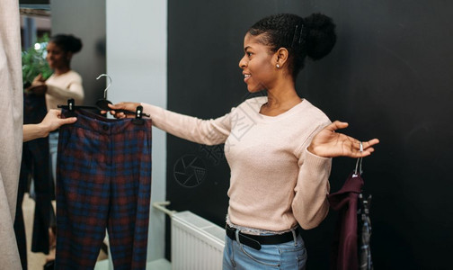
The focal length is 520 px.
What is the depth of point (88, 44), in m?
2.26
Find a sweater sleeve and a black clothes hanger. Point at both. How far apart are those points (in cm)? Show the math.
Sweater sleeve: at (190, 125), depth ≈ 172.2 cm
Black clothes hanger: at (101, 104), depth ≈ 174.9 cm
Offset in the image plane ≈ 31.2 cm
Depth offset = 174.9 − 172.2 = 2.7 cm
Distance = √(offset in the image plane² + depth offset²) = √(31.2² + 2.7²) = 31.3 cm
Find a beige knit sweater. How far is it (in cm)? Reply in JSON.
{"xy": [264, 161], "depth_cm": 140.6}
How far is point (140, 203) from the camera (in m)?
1.75
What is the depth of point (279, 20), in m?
1.47
